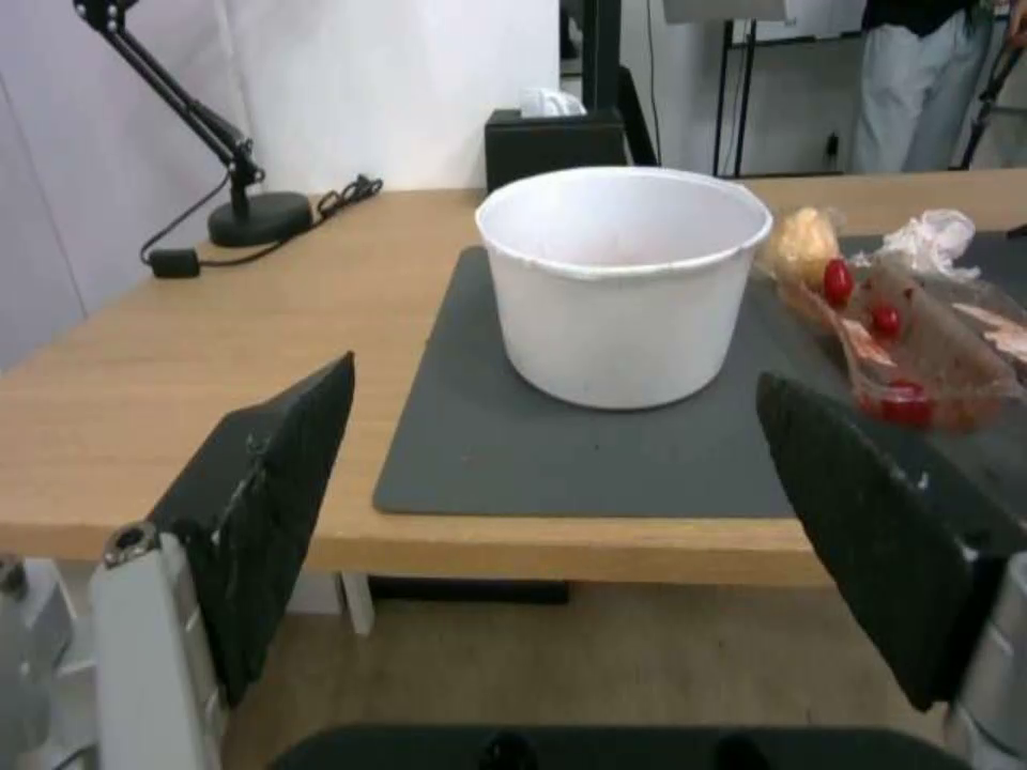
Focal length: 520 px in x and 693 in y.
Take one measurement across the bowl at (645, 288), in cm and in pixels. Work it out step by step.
Actual size ≈ 18.1 cm
Edge pixels: (493, 288), (745, 288)
Apparent size = 745 − 493 = 252 px
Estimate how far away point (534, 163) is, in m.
0.74
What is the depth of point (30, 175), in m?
0.90
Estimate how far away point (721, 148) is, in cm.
282.4
